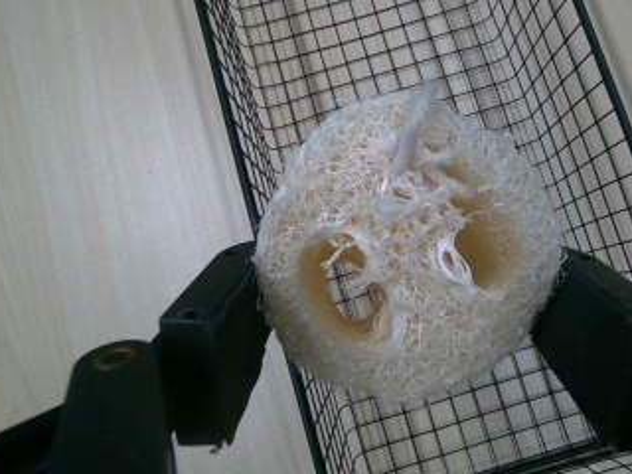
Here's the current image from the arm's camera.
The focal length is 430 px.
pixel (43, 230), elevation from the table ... 0.0 cm
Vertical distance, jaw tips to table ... 12.3 cm
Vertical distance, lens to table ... 23.5 cm
